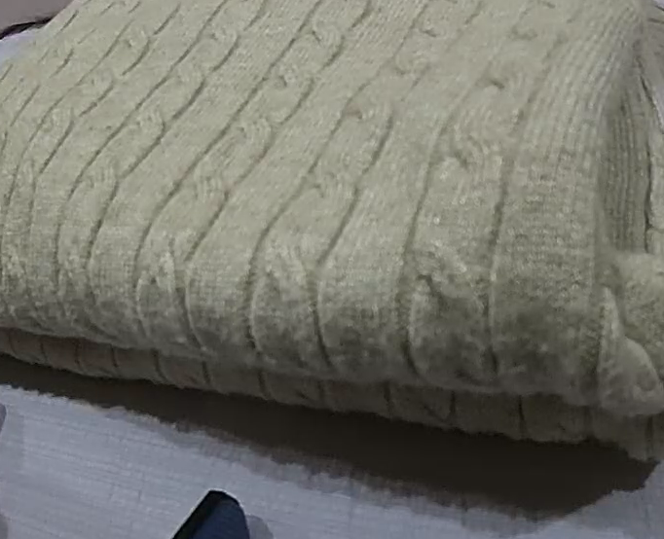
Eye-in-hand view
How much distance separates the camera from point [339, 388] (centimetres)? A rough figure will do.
12

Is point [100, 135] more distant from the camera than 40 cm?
no

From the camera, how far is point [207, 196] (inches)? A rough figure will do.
5

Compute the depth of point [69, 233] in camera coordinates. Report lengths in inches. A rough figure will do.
5

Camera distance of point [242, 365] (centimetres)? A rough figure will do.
12

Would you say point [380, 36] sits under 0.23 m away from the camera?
yes

